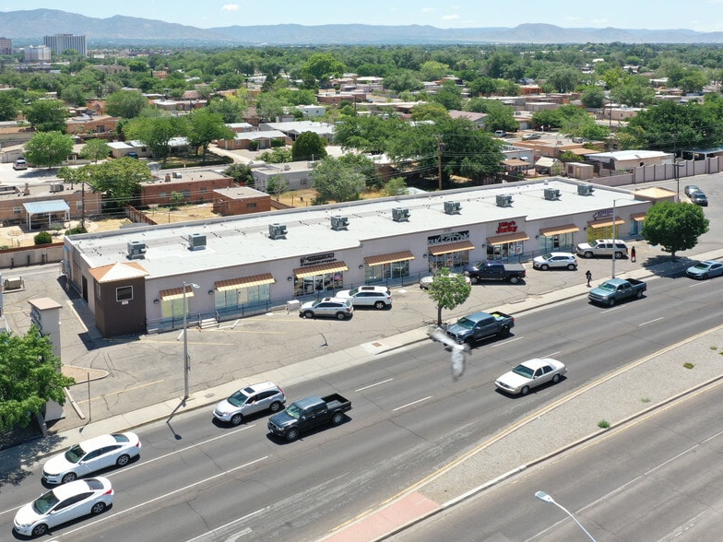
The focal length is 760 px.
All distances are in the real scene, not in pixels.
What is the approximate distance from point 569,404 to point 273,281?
22283 mm

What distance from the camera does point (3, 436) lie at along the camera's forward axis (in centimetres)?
3436

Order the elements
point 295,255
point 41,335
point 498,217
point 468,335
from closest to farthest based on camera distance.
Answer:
point 41,335
point 468,335
point 295,255
point 498,217

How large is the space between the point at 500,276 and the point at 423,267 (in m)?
5.83

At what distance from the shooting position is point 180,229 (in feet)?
194

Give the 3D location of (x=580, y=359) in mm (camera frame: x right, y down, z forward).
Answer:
(12084, 4909, 41702)

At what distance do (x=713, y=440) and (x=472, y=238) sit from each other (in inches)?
1193

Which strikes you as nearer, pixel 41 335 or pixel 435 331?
pixel 41 335

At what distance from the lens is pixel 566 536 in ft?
84.9

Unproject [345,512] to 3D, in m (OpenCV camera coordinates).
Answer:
(-0.58, 8.76, 27.57)

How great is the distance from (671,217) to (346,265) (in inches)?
1028

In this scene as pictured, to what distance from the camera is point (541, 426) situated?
3367cm

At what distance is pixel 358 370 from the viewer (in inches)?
1624

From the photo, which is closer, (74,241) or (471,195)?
(74,241)

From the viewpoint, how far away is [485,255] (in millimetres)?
61266

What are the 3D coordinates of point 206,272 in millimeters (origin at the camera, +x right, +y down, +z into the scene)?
(-9931, 88, 48682)

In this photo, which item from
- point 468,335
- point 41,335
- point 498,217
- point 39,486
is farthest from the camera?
point 498,217

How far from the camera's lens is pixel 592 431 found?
33.0 metres

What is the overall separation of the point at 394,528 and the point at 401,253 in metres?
32.0

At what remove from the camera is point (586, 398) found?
119 feet

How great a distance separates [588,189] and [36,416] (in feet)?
178

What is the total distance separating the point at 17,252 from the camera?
63519 mm

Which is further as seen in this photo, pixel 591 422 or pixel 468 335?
pixel 468 335
